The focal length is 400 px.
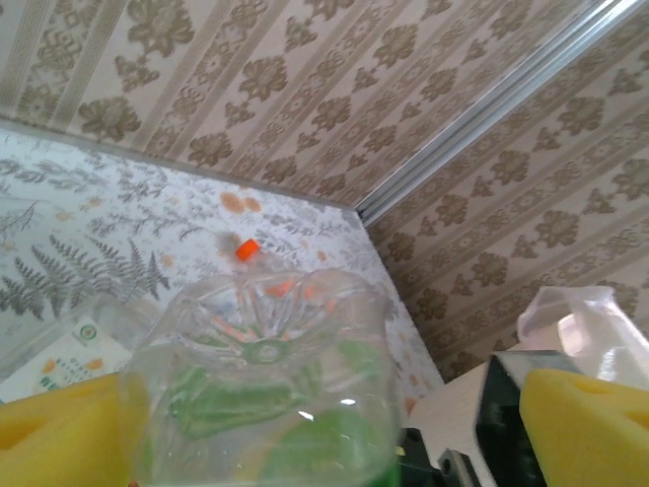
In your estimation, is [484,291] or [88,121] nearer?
[88,121]

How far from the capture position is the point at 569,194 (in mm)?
666

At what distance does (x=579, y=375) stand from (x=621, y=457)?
0.023m

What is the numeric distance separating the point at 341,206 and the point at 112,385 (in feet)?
2.509

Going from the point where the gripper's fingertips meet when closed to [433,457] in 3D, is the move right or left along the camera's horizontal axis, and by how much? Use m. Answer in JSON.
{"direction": "right", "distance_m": 0.132}

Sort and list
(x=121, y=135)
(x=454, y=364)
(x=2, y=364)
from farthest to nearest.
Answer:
(x=454, y=364) → (x=121, y=135) → (x=2, y=364)

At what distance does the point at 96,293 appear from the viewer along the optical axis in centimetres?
36.3

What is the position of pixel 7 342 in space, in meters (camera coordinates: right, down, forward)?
(-0.242, 0.074, 0.295)

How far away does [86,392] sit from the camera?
80 mm

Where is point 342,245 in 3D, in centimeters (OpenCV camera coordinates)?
(2.6, 0.2, 73.3)

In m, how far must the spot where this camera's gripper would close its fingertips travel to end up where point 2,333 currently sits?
0.322

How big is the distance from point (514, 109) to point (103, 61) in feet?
2.202

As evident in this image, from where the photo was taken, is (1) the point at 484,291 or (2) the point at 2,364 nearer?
(2) the point at 2,364

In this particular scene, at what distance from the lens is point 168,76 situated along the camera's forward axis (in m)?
0.458

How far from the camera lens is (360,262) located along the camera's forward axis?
744 millimetres

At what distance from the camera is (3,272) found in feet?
1.049

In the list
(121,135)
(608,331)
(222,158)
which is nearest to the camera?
(608,331)

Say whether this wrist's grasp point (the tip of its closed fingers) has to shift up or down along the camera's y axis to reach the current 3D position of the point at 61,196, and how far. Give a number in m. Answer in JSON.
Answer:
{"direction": "up", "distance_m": 0.083}

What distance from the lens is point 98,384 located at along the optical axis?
0.083 m

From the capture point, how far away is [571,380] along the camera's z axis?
8.2cm

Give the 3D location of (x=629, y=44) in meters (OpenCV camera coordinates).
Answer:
(0.483, -0.321, 0.629)

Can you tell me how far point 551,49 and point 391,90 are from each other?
307 millimetres

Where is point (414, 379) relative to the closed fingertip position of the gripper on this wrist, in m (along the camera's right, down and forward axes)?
(0.139, 0.187, 0.549)

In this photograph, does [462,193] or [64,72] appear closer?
[64,72]

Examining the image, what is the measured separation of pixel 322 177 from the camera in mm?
760

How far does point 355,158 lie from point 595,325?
0.480 meters

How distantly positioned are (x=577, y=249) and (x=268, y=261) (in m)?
0.509
